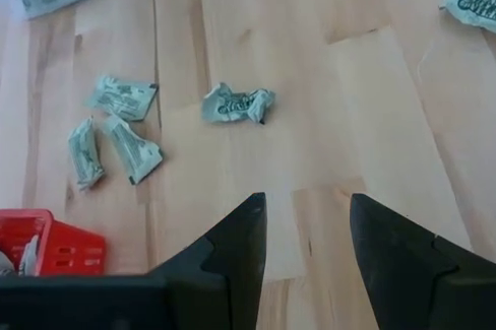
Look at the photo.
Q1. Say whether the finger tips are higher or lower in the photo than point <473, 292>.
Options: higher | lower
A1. higher

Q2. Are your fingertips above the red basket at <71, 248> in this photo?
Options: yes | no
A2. yes

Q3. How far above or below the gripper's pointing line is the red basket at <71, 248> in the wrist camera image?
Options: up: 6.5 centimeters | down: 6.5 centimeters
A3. down: 6.5 centimeters

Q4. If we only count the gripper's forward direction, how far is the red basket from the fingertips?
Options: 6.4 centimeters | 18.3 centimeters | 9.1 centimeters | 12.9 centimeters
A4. 6.4 centimeters

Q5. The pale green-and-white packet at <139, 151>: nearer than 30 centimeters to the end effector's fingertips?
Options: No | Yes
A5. Yes

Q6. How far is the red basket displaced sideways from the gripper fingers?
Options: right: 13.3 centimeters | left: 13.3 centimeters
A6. left: 13.3 centimeters

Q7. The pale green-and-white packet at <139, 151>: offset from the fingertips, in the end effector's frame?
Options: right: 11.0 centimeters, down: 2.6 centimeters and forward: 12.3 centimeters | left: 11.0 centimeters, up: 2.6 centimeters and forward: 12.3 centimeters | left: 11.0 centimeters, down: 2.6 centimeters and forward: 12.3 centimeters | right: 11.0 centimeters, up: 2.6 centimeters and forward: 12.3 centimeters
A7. left: 11.0 centimeters, down: 2.6 centimeters and forward: 12.3 centimeters

